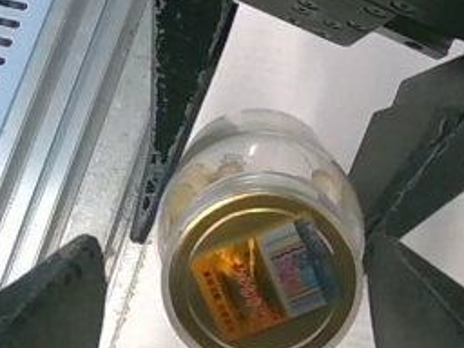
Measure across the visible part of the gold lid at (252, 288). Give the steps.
Actual size ≈ 3.7 cm
Edge pixels: (182, 335), (339, 231)
Size in the image = √((339 − 182)² + (335 − 231)²) = 188 px
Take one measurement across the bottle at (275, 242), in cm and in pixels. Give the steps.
Actual size ≈ 4.1 cm
Edge pixels: (158, 242), (363, 242)
Size in the image = 363 − 158 = 205 px
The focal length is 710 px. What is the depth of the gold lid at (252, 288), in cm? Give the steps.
Distance from the camera = focal length × actual size ÷ size in the image = 710 × 3.7 ÷ 188 = 14.0 cm
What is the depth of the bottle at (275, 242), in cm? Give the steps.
Distance from the camera = focal length × actual size ÷ size in the image = 710 × 4.1 ÷ 205 = 14.2 cm
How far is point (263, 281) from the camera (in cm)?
13.5
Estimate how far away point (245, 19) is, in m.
0.357
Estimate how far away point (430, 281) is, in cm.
11.5
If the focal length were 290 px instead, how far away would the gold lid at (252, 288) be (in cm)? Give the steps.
Distance from the camera = focal length × actual size ÷ size in the image = 290 × 3.7 ÷ 188 = 5.7 cm
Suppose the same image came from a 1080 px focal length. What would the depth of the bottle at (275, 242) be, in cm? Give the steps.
Distance from the camera = focal length × actual size ÷ size in the image = 1080 × 4.1 ÷ 205 = 21.6 cm
